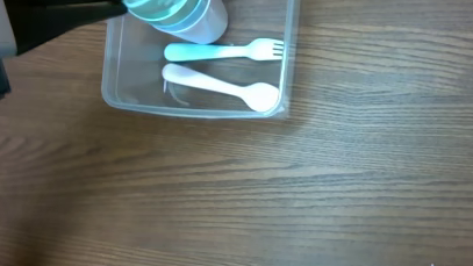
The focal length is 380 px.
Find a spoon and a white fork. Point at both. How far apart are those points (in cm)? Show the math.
Spoon: pixel (258, 94), depth ≈ 42.7 cm
White fork: pixel (263, 49), depth ≈ 42.5 cm
Gap in the image plane ≈ 5.1 cm
Depth gap = 42.7 - 42.5 = 0.2 cm
Straight-line distance = √(gap in the image plane² + depth gap²) = √(5.1² + 0.2²) = 5.1 cm
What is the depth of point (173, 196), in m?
0.457
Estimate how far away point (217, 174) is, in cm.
44.7
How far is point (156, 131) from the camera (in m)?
0.465
